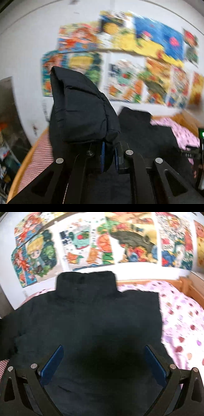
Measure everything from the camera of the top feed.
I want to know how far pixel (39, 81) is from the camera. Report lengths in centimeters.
Approximately 68.7 cm
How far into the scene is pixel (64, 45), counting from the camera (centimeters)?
Approximately 59.0 cm
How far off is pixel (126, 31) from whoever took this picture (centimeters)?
Approximately 53.6 cm
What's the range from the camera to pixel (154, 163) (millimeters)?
Approximately 55 mm
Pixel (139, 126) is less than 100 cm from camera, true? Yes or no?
Yes
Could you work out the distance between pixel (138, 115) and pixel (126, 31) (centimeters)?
Approximately 59.3 cm
